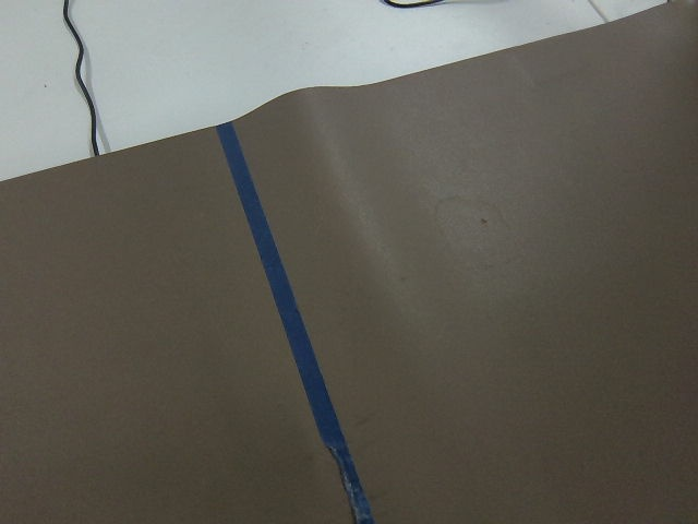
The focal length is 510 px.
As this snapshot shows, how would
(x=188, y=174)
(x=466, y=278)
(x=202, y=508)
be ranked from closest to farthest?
(x=202, y=508), (x=466, y=278), (x=188, y=174)

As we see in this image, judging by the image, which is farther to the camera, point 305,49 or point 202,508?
point 305,49

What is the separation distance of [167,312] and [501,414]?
173 mm

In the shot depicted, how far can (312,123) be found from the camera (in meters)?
0.31

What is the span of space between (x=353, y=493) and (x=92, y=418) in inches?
4.99

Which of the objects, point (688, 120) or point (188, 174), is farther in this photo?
point (688, 120)

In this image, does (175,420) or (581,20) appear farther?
(581,20)

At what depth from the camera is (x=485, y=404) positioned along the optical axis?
0.25 meters

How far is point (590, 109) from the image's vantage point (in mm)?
328

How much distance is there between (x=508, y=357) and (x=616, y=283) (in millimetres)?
77

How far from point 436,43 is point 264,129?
26.8cm

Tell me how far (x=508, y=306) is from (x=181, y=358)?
0.17 meters

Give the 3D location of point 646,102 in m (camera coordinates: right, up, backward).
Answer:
(0.195, 0.107, -0.332)

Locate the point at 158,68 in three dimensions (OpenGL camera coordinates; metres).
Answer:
(-0.176, 0.181, -0.466)

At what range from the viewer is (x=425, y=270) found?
0.902ft

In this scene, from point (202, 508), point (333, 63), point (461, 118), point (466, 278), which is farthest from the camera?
point (333, 63)

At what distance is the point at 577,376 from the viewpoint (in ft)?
0.83

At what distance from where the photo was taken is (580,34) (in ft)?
1.17

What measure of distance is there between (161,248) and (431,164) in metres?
0.16

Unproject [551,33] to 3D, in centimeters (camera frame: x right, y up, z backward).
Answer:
(20.2, 23.2, -50.7)

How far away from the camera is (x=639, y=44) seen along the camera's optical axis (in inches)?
13.97

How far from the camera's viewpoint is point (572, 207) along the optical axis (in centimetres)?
29.6

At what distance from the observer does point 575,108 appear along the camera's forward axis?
32.8cm
